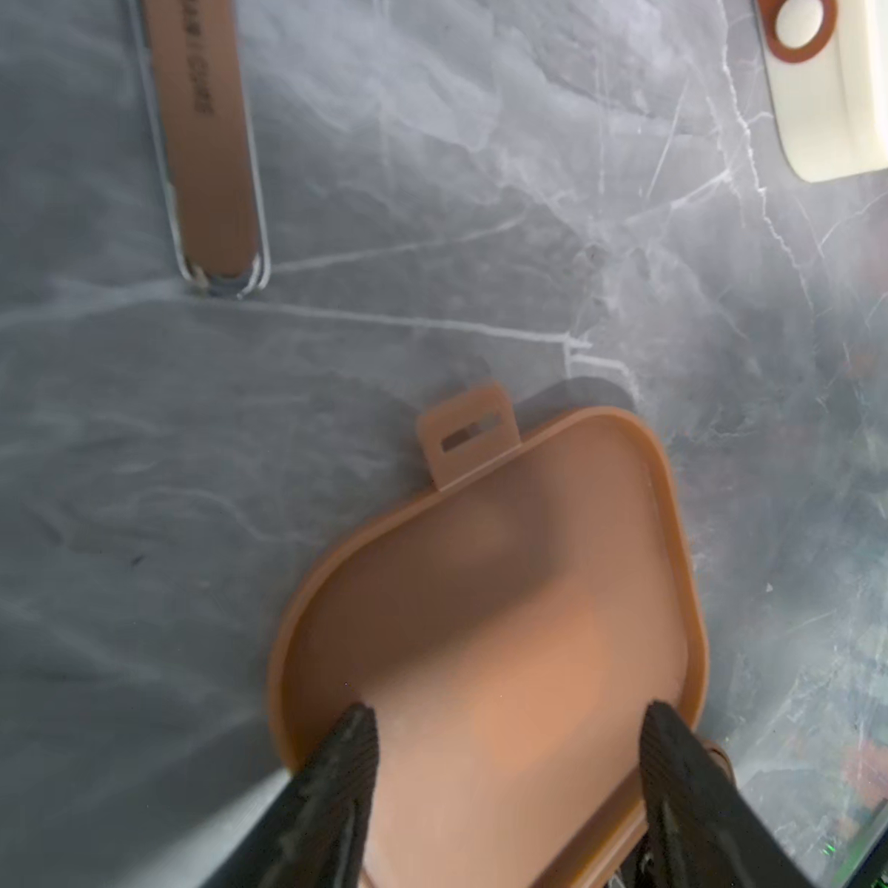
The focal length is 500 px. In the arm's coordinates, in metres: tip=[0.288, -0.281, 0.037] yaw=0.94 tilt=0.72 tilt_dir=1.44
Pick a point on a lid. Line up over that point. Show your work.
Lid: pixel (506, 585)
Where the gripper would land: (464, 679)
Error right in the picture: about 0.011 m
Error up in the picture: about 0.018 m
Picture right, in the arm's axes = (cos(yaw), sin(yaw)) = (cos(0.94), sin(0.94)) = (0.590, 0.808)
Picture up, in the arm's axes = (-sin(yaw), cos(yaw)) = (-0.808, 0.590)
Move = error right * picture right + error up * picture up = 0.011 * (0.590, 0.808) + 0.018 * (-0.808, 0.590) = (-0.008, 0.020) m
Goal = tip + move = (0.288, -0.281) + (-0.008, 0.020) = (0.280, -0.261) m
Distance to move = sqrt((-0.008)^2 + 0.020^2) = 0.022 m
Already lined up (within 0.02 m)? 0.022 >= 0.02, so no
